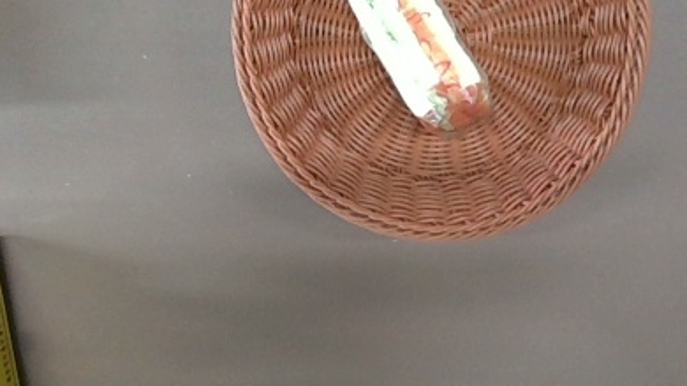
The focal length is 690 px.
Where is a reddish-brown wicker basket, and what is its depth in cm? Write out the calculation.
Pixel: (548, 131)
Edges: (231, 26), (649, 26)
Apparent size = 649 - 231 = 418 px
Physical size ≈ 29.1 cm
Depth = focal length × physical size / apparent size = 690 × 29.1 / 418 = 48.0 cm
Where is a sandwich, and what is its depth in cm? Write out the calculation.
Pixel: (411, 30)
Edges: (377, 56), (446, 14)
Apparent size = √((446 - 377)² + (56 - 14)²) = 81 px
Physical size ≈ 5.2 cm
Depth = focal length × physical size / apparent size = 690 × 5.2 / 81 = 44.3 cm
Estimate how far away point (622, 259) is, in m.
0.58
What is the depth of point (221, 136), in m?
0.56
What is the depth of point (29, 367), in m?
0.62
